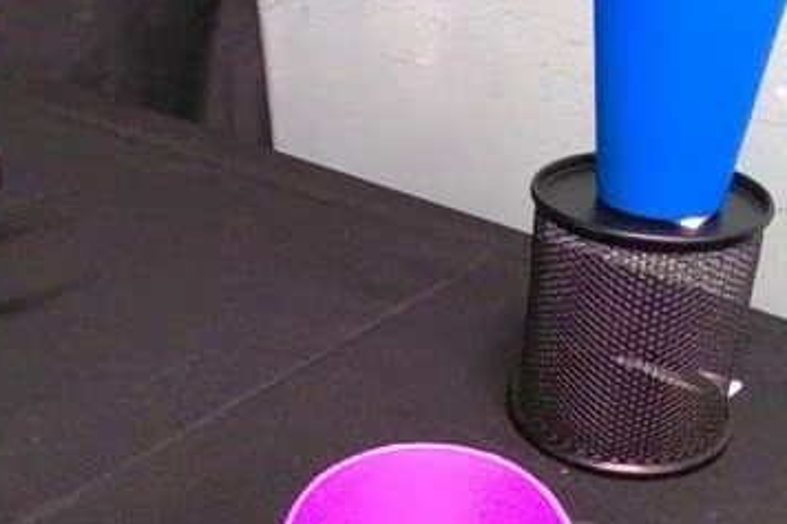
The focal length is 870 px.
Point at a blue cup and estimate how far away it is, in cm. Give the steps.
Pixel: (684, 23)
Endpoints: (595, 86), (759, 86)
Size in pixels = 759 − 595 = 164 px
Actual size ≈ 5.1 cm
Depth = focal length × actual size / size in pixels = 870 × 5.1 / 164 = 27.1 cm
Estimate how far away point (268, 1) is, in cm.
104.2
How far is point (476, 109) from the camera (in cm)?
86.9
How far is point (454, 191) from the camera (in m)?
0.930
